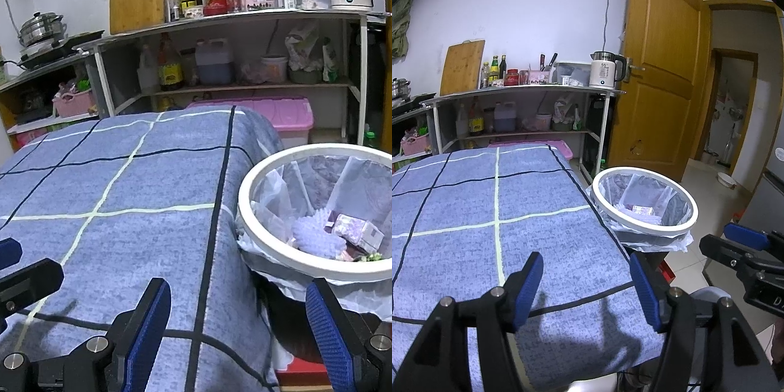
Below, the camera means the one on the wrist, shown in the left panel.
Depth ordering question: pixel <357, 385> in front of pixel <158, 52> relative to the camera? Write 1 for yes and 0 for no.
1
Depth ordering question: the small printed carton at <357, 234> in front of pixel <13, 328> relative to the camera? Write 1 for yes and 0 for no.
0
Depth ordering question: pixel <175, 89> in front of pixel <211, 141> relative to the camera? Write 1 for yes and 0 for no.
0
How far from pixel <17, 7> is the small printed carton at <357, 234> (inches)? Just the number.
79.1
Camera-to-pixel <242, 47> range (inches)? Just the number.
51.7
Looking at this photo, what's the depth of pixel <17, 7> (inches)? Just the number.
51.0
